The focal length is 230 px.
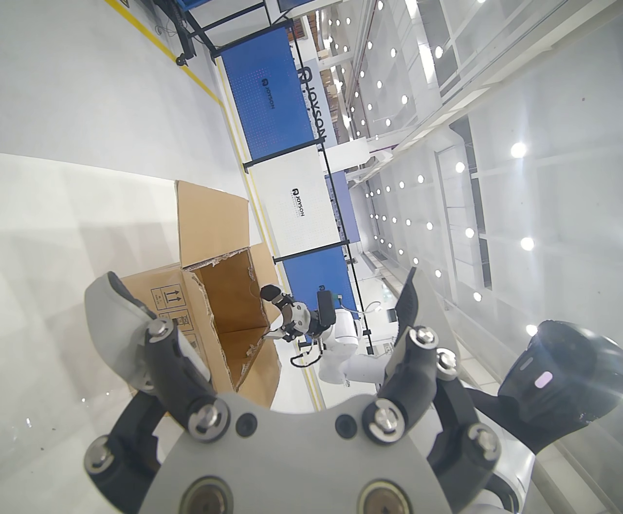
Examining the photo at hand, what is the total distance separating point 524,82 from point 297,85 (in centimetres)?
354.5

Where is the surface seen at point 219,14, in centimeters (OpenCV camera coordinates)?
(-83.7, -261.8, 228.2)

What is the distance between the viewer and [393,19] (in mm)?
4484

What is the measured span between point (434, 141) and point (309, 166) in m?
3.980

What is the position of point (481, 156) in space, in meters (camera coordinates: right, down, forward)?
(3.493, -1.987, 4.244)

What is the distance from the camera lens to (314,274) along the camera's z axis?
3398 mm

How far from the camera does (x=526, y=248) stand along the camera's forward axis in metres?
3.811

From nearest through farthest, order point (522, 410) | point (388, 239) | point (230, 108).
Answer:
point (522, 410), point (230, 108), point (388, 239)

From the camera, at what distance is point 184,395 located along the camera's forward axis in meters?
0.067

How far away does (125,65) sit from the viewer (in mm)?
1343

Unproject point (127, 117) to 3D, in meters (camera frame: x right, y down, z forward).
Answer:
(-0.998, -0.838, 1.293)

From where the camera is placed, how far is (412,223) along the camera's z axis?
22.499 ft

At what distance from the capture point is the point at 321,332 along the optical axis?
0.548m

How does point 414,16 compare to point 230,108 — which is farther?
point 414,16

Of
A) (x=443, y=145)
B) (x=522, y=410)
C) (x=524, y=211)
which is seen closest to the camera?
(x=522, y=410)

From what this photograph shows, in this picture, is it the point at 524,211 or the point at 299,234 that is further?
the point at 524,211

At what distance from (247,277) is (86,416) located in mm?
405

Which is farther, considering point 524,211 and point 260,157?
point 524,211

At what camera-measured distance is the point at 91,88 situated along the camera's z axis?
107.9cm

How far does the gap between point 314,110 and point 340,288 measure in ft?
8.102

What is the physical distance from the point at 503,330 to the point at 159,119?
253.46 inches

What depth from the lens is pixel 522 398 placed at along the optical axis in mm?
441

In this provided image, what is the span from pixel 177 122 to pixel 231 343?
6.491 feet
